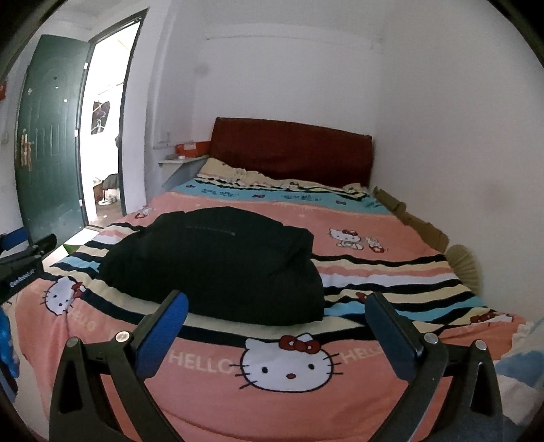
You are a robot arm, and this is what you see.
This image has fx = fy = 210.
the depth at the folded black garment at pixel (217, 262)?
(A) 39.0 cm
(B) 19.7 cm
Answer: (A)
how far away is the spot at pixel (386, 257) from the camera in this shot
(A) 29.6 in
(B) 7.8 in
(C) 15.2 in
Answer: (A)
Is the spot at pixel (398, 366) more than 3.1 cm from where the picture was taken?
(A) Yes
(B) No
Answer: (A)
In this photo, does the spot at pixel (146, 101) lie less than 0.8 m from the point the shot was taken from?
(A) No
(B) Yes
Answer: (A)
